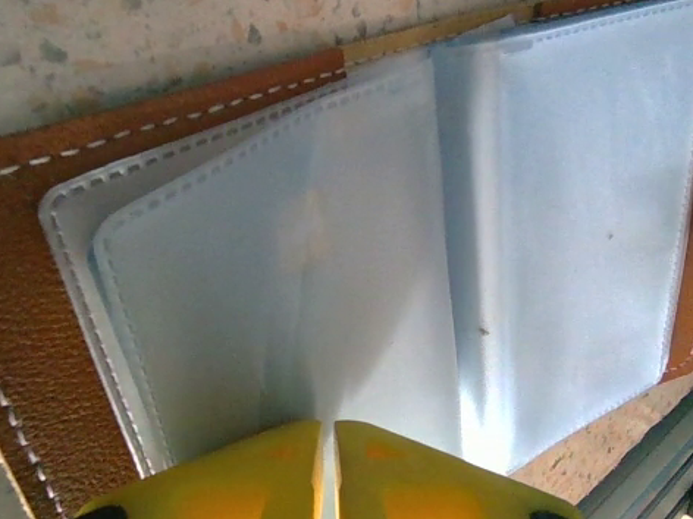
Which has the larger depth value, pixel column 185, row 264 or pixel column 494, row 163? Pixel column 494, row 163
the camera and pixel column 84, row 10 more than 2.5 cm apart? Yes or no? Yes
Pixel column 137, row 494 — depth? 6.6 cm
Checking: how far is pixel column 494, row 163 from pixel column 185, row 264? 5.4 cm
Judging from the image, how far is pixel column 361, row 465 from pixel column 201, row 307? 2.9 cm
